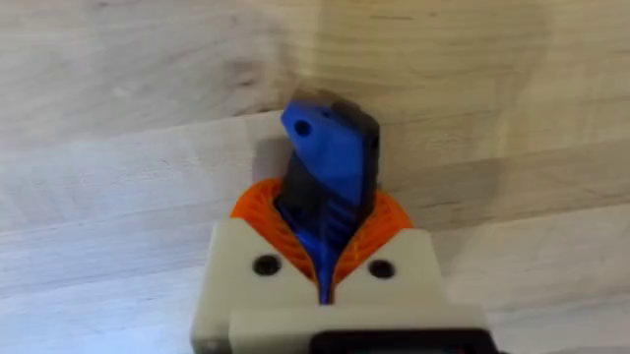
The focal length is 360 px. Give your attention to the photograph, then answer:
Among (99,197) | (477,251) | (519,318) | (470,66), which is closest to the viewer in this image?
(470,66)

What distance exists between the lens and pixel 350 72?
17.0 cm

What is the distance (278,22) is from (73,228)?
164mm

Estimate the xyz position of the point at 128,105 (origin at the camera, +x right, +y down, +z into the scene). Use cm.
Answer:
(-9.1, -3.2, 17.2)

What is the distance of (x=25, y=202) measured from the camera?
0.195m

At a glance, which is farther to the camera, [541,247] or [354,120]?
[541,247]

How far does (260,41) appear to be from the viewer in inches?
6.33

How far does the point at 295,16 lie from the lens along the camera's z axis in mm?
157

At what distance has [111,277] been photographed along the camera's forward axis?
0.225 meters

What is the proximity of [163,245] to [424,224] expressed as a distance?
157 mm

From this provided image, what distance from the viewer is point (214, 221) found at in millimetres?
208

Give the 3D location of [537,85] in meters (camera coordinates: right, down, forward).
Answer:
(0.108, -0.043, 0.178)

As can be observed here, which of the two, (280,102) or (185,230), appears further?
(185,230)

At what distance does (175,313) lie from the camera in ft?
0.800

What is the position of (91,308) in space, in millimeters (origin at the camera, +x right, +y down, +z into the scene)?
(-150, 90, 237)

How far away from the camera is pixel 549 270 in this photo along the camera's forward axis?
243 mm

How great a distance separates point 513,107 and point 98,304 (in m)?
0.276

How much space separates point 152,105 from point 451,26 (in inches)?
5.67

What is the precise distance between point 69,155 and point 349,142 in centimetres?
14.2

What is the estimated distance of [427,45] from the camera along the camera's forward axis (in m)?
0.166

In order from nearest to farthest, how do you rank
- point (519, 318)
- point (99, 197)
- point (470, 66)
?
point (470, 66) → point (99, 197) → point (519, 318)

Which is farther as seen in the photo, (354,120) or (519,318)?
(519,318)

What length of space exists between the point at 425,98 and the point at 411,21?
0.124ft
